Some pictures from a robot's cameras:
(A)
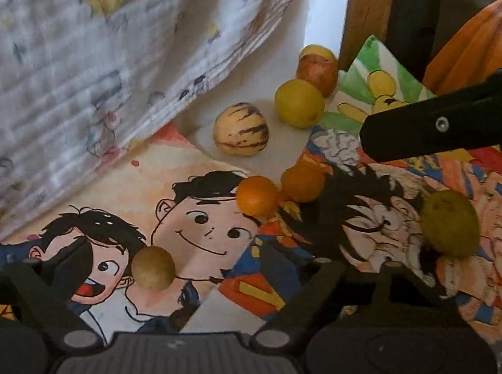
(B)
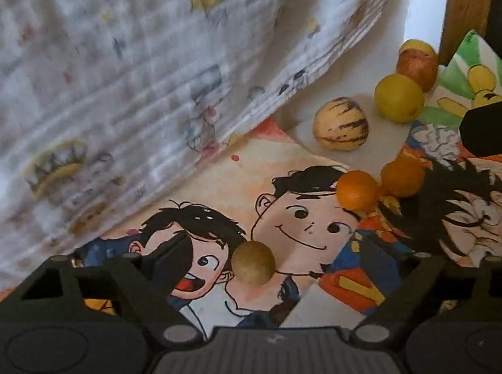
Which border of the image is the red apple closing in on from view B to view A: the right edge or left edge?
Left edge
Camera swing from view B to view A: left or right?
Right
